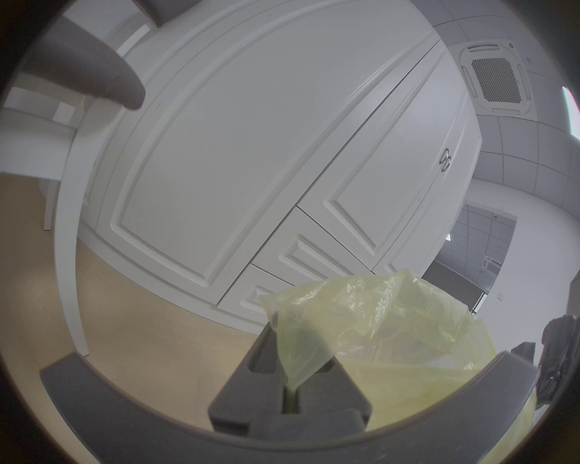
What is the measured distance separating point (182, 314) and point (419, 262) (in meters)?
1.020

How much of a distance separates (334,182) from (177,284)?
0.488 metres

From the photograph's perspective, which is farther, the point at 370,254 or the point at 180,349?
the point at 370,254

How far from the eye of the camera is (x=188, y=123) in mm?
239

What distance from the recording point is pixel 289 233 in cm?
38.4

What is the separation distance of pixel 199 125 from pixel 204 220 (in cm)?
20.1

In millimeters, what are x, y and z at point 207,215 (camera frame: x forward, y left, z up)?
(317, 180, 36)

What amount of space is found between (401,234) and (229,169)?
60.8 centimetres

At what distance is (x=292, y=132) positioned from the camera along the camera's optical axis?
0.994ft

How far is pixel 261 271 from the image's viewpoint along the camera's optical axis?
1.315 ft

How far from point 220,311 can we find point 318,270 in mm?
324

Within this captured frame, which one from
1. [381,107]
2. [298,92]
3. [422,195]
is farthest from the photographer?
[422,195]

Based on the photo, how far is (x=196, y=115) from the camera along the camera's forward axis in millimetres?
237

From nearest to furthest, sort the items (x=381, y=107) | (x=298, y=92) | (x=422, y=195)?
(x=298, y=92) < (x=381, y=107) < (x=422, y=195)

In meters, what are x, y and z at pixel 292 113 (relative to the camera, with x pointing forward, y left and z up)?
(0.287, -0.006, 0.256)

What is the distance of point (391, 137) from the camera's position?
1.202 ft

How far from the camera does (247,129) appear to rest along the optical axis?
0.910 feet

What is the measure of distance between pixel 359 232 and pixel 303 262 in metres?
0.193

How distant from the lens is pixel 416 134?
0.388 meters

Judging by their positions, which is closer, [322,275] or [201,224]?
[201,224]

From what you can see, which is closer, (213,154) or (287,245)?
(213,154)

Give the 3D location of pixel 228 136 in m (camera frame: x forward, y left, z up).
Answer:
(0.273, 0.123, 0.192)

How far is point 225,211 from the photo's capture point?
32.5cm
